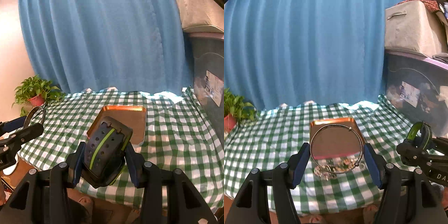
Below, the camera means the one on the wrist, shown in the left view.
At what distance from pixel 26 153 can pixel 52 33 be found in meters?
0.84

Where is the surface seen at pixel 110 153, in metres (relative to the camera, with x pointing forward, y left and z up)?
(0.077, 0.001, -0.032)

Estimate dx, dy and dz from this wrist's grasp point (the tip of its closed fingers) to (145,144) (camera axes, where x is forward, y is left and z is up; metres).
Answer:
(0.258, -0.139, -0.081)

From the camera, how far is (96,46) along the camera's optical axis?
607 mm

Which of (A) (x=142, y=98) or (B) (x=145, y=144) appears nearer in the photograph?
(B) (x=145, y=144)

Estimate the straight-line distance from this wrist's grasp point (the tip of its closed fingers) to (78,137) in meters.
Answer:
0.37

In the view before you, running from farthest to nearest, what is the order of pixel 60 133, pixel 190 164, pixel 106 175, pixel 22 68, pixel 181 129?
1. pixel 22 68
2. pixel 60 133
3. pixel 181 129
4. pixel 190 164
5. pixel 106 175

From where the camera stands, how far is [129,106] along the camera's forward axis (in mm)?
584

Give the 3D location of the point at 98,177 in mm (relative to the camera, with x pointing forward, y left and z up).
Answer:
(80, 11, -57)

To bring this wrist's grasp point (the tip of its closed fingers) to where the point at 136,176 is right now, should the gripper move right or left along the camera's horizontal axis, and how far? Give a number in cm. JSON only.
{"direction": "right", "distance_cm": 2.5}

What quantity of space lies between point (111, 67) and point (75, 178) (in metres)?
0.71

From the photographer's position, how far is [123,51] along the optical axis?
54.7 cm

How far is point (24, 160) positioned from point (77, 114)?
0.44 m

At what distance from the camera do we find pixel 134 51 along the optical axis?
1.741 ft

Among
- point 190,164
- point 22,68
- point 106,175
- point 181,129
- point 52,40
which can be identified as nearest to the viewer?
point 106,175

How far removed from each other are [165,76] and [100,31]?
0.50 metres

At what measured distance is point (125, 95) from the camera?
71.9cm

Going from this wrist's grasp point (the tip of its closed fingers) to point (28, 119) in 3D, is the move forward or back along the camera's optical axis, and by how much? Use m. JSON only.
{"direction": "forward", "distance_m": 0.027}

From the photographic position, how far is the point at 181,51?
41.5 centimetres

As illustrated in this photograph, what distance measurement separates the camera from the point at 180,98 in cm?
59.3

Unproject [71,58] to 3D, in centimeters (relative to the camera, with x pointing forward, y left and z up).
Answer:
(67.9, 29.5, 41.0)

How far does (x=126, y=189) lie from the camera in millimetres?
248

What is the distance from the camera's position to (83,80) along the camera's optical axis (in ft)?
2.66

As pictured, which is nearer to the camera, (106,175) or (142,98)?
(106,175)

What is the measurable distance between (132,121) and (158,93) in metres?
0.34

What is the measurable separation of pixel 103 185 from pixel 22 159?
2.072 feet

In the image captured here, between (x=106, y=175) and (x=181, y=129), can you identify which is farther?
(x=181, y=129)
